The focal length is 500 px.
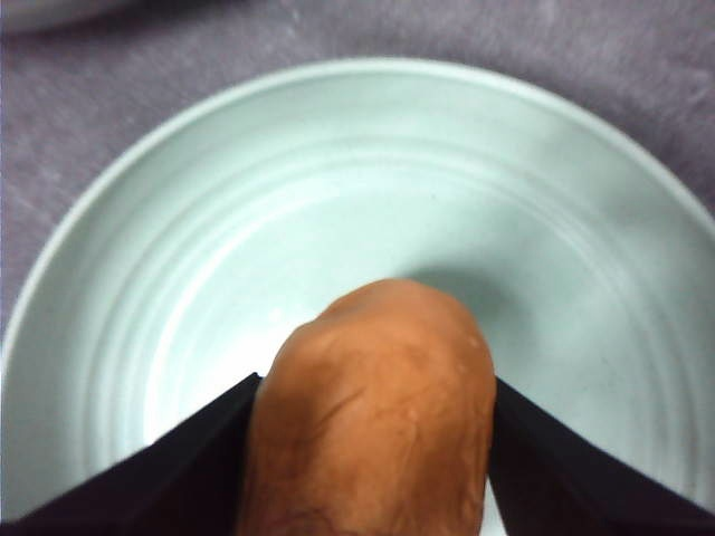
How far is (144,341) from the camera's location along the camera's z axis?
0.149 meters

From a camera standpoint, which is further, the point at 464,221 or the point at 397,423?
the point at 464,221

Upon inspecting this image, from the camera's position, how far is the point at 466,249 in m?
0.145

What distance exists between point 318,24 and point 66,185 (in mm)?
97

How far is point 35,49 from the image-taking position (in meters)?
0.170

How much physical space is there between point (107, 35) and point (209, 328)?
10.4cm

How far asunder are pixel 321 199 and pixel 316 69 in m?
0.035

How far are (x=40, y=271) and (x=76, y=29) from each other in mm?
89

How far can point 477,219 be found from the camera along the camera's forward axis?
0.145 metres

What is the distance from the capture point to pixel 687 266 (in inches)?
4.95

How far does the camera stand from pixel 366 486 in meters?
0.080

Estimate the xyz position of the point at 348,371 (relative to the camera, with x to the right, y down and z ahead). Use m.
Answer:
(-0.003, 0.018, 0.087)

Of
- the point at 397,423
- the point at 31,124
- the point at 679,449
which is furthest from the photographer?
the point at 31,124

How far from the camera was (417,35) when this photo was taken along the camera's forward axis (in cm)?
15.7

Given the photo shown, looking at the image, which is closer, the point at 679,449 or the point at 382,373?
the point at 382,373

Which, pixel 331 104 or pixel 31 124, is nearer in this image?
pixel 331 104

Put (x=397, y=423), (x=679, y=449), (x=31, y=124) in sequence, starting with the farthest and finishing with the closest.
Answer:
1. (x=31, y=124)
2. (x=679, y=449)
3. (x=397, y=423)

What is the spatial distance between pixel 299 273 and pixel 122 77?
8.9 cm

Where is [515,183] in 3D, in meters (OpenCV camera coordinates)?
(0.041, -0.023, 0.140)

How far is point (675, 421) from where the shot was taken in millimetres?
134

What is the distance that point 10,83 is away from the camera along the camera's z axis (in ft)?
0.558

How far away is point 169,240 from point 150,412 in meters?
0.051

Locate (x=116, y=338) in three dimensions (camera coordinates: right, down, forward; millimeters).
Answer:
(-73, 21, 147)
